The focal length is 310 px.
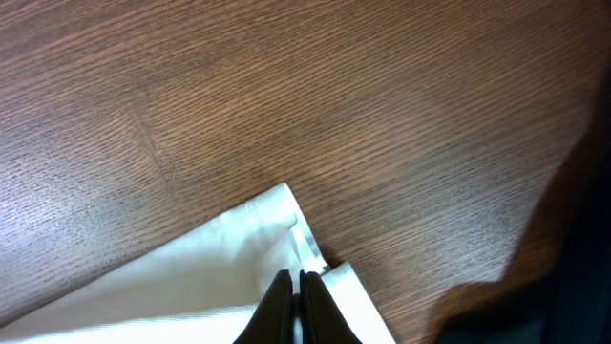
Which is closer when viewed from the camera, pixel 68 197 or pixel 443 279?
pixel 68 197

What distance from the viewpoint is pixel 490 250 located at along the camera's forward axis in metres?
0.20

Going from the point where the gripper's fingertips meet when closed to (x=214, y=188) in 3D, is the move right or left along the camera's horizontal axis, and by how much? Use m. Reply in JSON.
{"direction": "left", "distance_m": 0.051}

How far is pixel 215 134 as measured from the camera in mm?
176

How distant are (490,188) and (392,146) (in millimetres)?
70

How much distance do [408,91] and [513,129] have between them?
0.07 meters

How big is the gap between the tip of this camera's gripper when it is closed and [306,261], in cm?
8.9

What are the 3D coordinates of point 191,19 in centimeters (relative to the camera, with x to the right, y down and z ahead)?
(-6.1, -8.3, 16.8)

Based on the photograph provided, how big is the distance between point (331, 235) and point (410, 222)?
0.05 meters

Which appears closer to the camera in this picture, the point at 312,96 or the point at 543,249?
the point at 312,96

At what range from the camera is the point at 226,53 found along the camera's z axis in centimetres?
17.2

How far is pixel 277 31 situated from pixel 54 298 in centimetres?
20.1

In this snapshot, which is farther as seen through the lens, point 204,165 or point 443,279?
point 443,279

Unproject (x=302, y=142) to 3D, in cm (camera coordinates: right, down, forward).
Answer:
(0.0, -1.6, 18.1)

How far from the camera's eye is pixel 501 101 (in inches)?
7.40

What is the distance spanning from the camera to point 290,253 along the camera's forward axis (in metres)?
0.18

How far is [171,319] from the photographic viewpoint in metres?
0.18

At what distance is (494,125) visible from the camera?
0.621 feet

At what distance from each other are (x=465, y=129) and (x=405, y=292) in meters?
0.11

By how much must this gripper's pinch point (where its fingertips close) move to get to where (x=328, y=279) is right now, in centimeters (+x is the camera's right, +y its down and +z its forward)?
(1.6, 2.9, 8.8)

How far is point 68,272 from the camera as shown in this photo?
7.01 inches

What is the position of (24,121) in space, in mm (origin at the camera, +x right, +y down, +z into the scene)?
(-152, -27, 167)

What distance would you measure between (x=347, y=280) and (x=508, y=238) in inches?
4.32

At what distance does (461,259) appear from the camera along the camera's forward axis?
19.8cm

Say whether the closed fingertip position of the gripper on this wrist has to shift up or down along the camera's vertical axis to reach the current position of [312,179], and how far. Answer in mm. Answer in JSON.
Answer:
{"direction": "up", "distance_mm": 30}
